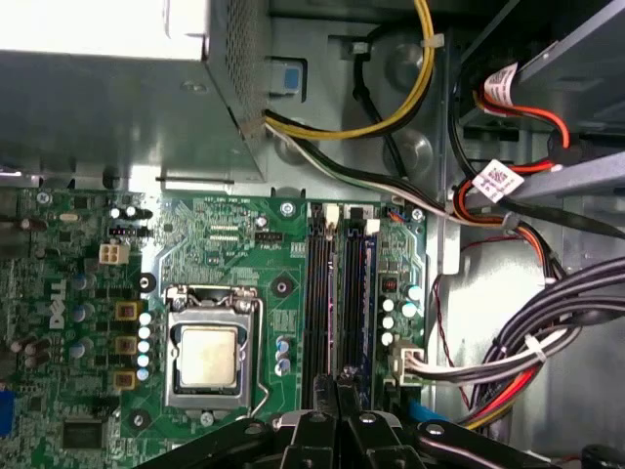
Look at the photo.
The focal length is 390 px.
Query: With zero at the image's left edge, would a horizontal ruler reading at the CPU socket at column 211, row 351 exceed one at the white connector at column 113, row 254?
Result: yes
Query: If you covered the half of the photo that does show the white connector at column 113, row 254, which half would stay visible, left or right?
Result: right
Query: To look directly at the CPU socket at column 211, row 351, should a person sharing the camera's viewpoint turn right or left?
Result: left
